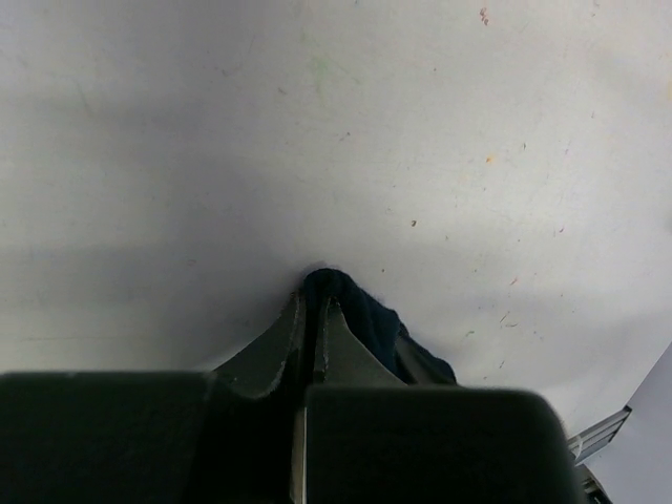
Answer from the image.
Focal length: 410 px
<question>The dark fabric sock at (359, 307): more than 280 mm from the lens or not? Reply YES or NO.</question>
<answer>NO</answer>
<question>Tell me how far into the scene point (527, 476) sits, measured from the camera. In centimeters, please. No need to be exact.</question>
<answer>Looks like 3 cm.</answer>
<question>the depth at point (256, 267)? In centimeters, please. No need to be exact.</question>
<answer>Roughly 14 cm from the viewpoint.</answer>
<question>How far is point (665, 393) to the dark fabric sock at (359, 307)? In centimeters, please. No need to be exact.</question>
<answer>approx 70 cm</answer>
